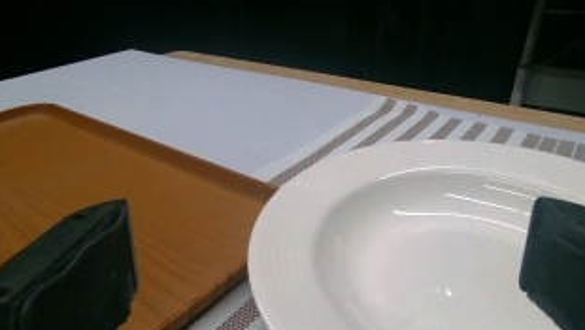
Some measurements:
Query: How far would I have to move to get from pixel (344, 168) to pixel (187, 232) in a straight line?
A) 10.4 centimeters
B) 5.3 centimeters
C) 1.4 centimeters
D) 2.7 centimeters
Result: A
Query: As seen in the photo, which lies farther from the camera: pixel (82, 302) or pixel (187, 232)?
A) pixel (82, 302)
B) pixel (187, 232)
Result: B
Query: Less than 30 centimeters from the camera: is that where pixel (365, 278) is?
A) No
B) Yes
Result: B
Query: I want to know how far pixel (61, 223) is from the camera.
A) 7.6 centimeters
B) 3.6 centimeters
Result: A
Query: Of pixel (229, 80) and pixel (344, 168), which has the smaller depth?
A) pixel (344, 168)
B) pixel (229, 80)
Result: A
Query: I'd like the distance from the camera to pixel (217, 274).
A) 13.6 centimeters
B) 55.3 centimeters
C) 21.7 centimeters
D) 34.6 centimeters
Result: C
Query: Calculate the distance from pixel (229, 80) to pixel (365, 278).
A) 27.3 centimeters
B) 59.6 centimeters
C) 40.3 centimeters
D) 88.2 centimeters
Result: C
